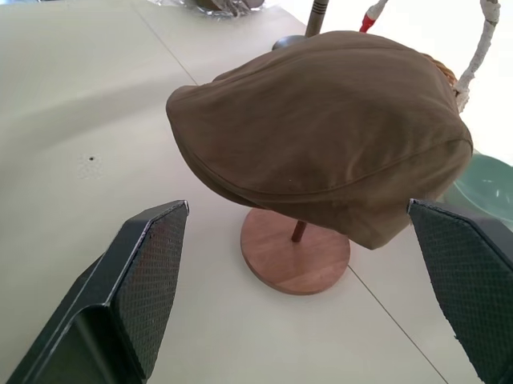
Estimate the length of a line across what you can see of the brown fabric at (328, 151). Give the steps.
Physical size: about 15.4 cm
Edges: (287, 48), (367, 247)
Size in the image = sqrt((367 - 287)^2 + (247 - 48)^2) = 214 px
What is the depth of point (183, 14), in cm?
77.4
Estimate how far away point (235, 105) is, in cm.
21.8
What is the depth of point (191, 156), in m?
0.219
